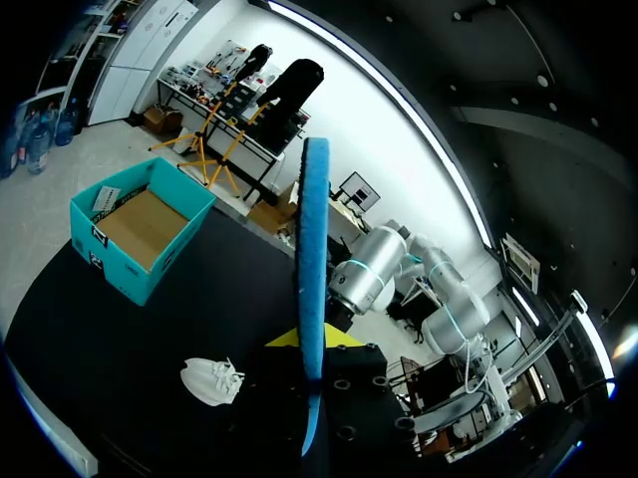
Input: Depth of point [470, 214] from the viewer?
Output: 3.48 meters
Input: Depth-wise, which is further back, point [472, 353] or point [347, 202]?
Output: point [347, 202]
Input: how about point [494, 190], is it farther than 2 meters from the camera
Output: yep
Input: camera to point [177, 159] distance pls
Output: 2.14 meters
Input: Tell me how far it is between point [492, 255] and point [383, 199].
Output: 3.11 meters
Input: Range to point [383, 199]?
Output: 3.33 meters
